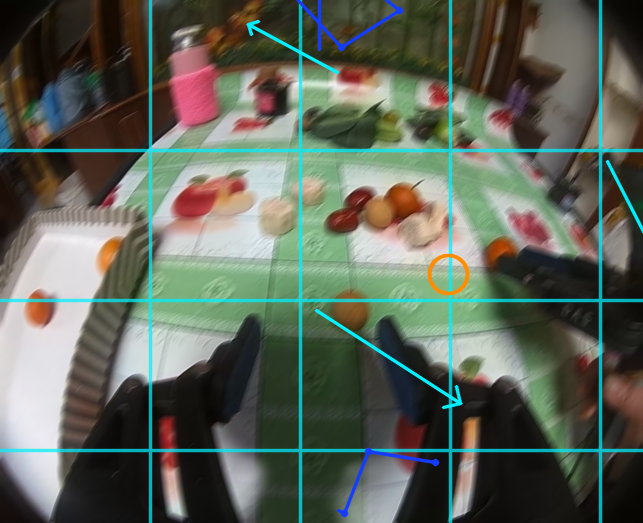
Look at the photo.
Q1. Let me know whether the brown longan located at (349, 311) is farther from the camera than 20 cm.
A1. no

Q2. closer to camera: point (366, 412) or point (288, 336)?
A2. point (366, 412)

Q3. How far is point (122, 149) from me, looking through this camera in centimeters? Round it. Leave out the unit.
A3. 92

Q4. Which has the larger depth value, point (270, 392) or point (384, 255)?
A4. point (384, 255)

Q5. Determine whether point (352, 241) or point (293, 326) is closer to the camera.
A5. point (293, 326)

